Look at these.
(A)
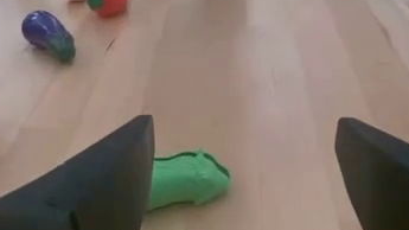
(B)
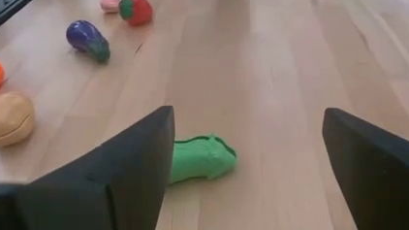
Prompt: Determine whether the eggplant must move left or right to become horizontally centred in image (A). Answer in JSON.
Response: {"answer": "right"}

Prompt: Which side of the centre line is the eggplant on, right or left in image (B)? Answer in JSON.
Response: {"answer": "left"}

